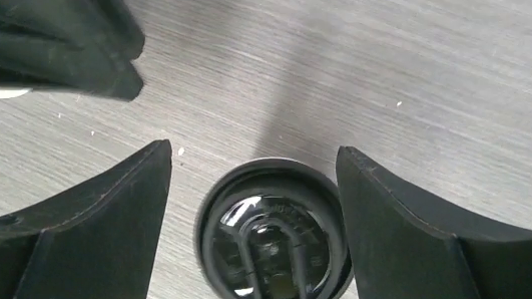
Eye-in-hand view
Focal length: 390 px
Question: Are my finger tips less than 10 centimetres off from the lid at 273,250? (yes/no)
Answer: Yes

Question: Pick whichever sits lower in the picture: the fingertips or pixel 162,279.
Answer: Pixel 162,279

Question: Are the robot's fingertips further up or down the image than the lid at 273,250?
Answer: Up

